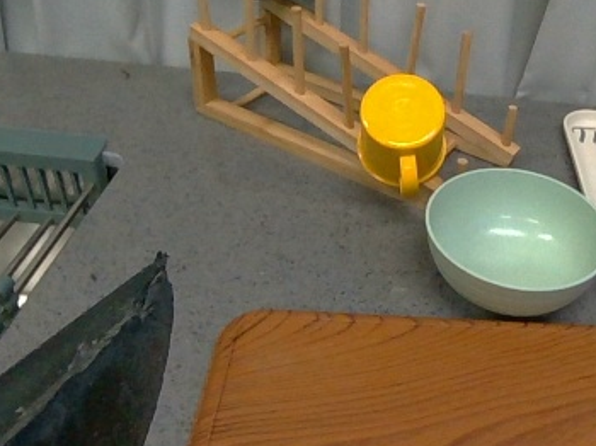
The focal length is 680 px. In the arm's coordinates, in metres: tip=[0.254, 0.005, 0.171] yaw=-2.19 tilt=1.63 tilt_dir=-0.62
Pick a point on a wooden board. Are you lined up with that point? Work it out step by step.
Wooden board: pixel (440, 445)
Where the gripper would land, going straight down: below the picture
Gap right in the picture ≈ 0.029 m
Gap up in the picture ≈ 0.196 m
Picture right, in the arm's axes = (cos(yaw), sin(yaw)) = (cos(-2.19), sin(-2.19)) = (-0.580, -0.814)
Picture up, in the arm's axes = (-sin(yaw), cos(yaw)) = (0.814, -0.580)
Move = gap right × picture right + gap up × picture up = 0.029 × (-0.580, -0.814) + 0.196 × (0.814, -0.580) = (0.143, -0.137) m
Goal = tip + move = (0.254, 0.005) + (0.143, -0.137) = (0.397, -0.132) m
Distance to move = √(0.143² + (-0.137)²) = 0.198 m
Lined up (within 0.02 m)? 0.198 ≥ 0.02, so no
